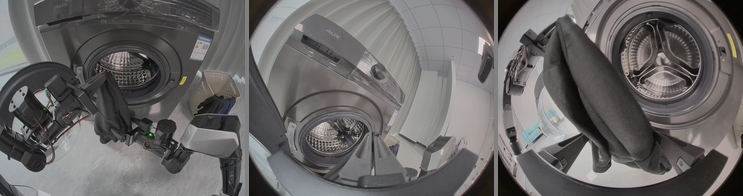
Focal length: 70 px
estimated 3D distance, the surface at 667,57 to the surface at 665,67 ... 6.6 cm.
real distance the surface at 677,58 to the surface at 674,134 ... 38.3 cm.
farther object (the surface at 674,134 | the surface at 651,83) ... The surface at 651,83.
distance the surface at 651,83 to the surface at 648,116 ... 29.5 cm.
